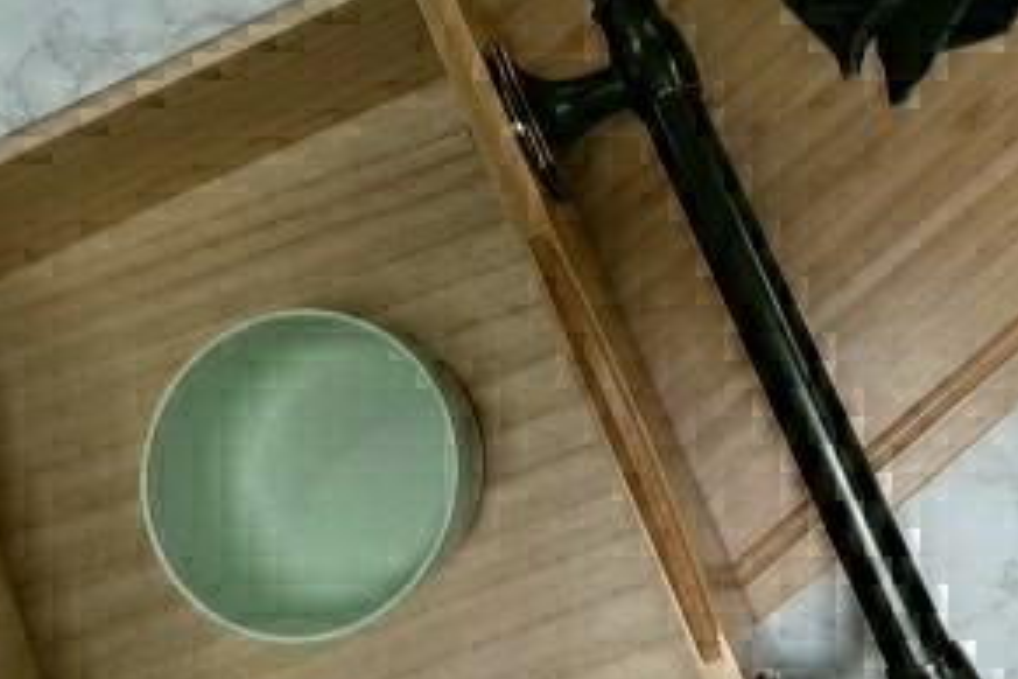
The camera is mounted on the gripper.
[request] Can the hand, opened 0.29 m, get around the round pale-green bowl?
[reply] Yes.
[request] What's farther from the viewpoint: the round pale-green bowl or the long black bar handle?
[reply] round pale-green bowl
